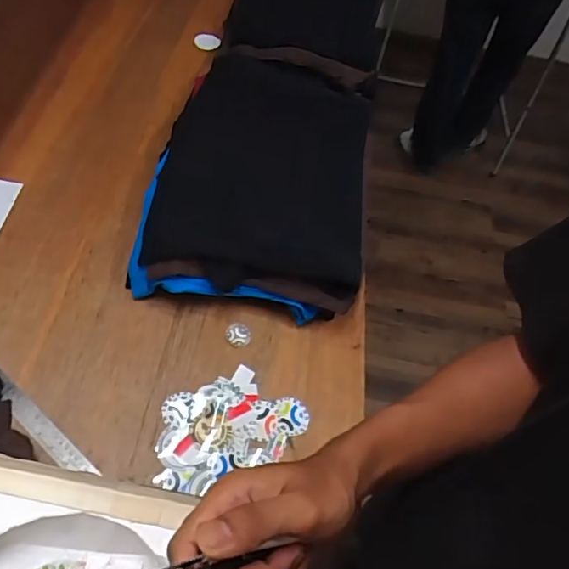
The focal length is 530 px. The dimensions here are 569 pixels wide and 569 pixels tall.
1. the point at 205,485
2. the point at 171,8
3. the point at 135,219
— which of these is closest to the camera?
the point at 205,485

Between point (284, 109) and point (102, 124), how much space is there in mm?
384

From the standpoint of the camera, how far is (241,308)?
2.742 ft

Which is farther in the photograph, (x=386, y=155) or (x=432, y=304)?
(x=386, y=155)

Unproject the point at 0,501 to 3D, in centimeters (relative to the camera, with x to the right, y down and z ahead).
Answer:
(-26.6, 20.3, 49.1)

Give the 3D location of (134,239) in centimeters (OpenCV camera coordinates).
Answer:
(-25.1, -7.5, 86.7)

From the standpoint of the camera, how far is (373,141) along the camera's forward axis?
2163 mm

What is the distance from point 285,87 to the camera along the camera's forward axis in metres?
1.10

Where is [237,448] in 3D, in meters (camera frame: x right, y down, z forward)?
(-0.064, 0.219, 0.722)

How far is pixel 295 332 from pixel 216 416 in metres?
0.18

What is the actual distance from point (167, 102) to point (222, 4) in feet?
1.91

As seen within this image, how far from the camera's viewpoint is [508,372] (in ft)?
1.47

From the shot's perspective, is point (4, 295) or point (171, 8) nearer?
point (4, 295)

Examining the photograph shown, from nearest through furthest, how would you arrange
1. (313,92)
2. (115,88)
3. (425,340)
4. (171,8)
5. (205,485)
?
(205,485) → (115,88) → (313,92) → (171,8) → (425,340)

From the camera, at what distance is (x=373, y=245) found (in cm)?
193.4

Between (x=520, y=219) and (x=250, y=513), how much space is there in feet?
7.52

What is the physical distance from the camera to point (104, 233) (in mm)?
865

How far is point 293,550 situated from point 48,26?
119.9cm

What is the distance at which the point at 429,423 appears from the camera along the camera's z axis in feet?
1.35

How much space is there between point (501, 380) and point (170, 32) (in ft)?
3.65

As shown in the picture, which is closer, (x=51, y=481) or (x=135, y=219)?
(x=51, y=481)

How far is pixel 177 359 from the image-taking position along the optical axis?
2.556 feet

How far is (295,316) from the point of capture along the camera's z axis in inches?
32.29
